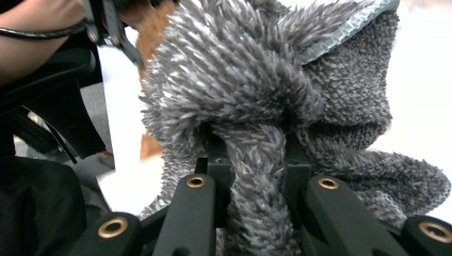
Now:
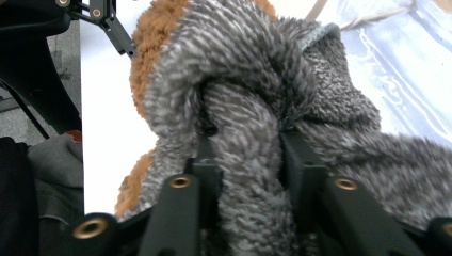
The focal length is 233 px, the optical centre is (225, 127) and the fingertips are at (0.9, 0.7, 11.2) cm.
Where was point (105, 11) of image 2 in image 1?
[119, 37]
